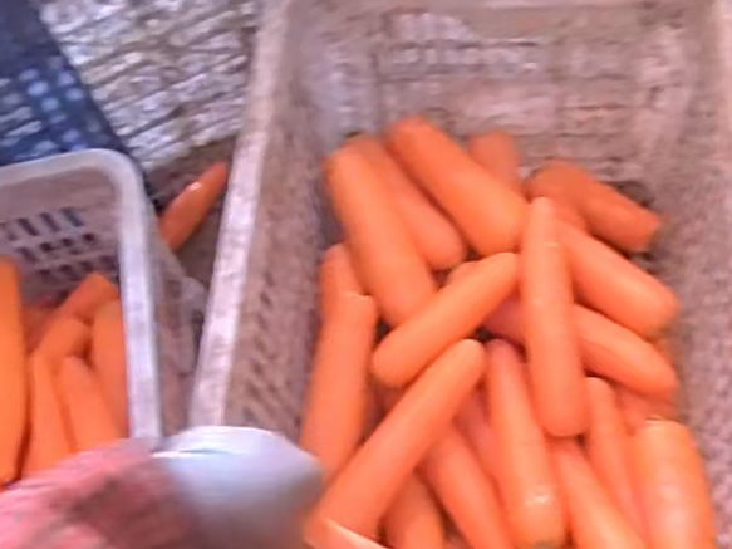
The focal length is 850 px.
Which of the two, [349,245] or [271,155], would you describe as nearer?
[271,155]

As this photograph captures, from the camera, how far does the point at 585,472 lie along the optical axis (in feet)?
2.083

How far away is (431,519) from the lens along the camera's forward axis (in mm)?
665

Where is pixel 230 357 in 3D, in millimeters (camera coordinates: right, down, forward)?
(-84, 53, 544)

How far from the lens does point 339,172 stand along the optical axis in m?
0.749

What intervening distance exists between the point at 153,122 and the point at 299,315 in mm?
283

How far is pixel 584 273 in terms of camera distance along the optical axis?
2.274ft

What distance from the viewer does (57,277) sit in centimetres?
73.2

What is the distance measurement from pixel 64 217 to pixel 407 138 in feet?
0.958

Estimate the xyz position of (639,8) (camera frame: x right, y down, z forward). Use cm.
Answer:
(21.7, -21.0, 66.5)

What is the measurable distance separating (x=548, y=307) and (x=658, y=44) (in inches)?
9.50

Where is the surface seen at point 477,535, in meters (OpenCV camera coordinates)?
(0.088, 0.204, 0.648)

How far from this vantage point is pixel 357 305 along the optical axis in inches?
27.11

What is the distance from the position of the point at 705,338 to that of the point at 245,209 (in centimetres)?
34.9

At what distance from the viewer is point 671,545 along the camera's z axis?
57.3 centimetres

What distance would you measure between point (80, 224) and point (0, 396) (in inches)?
5.52

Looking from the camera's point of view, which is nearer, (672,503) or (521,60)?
(672,503)

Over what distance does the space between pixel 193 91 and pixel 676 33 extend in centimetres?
44.6

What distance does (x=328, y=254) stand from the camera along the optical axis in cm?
76.0

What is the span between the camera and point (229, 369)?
54.0 centimetres
